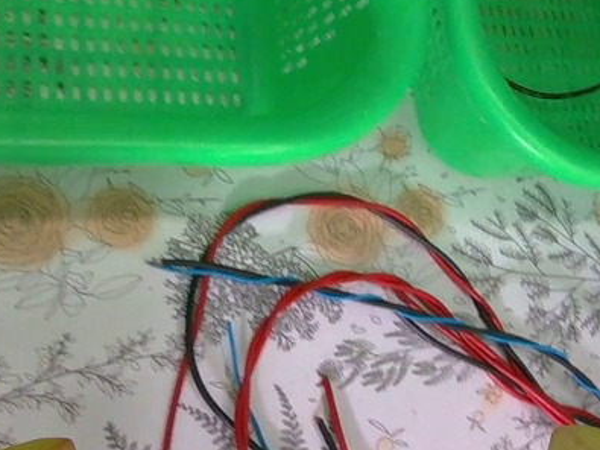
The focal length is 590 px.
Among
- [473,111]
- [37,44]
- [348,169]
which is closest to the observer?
[473,111]

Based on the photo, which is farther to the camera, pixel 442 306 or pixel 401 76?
pixel 442 306

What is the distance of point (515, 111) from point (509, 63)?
14.7 cm

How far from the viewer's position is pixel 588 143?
0.349m

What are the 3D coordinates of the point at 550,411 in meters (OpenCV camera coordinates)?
(0.122, 0.090, 0.283)

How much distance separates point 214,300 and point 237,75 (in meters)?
0.110

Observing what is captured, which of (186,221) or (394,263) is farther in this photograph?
(394,263)

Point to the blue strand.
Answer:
(342, 298)

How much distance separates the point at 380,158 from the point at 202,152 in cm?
14.8

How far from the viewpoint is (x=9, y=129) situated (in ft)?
0.521

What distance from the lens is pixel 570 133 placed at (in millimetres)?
345

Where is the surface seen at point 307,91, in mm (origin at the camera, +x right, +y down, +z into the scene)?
(3, -56, 252)

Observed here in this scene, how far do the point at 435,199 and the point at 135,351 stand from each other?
6.56 inches

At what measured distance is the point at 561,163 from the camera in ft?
0.709

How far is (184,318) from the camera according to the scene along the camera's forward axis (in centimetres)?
25.2

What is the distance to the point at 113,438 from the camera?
0.235m

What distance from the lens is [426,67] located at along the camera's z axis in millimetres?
281

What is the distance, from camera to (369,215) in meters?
0.296
